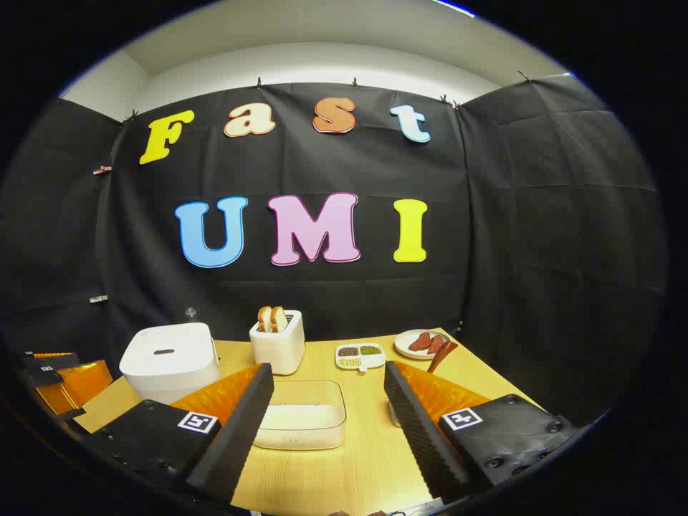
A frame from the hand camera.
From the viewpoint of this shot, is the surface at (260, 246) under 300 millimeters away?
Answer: nope
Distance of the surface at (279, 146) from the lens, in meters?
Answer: 0.839 meters
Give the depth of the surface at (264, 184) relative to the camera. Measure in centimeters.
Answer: 84.0 centimeters
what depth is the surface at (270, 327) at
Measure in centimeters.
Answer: 59.7 centimeters
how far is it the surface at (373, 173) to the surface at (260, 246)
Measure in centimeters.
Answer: 60.2 centimeters
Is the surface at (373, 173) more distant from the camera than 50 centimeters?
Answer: yep
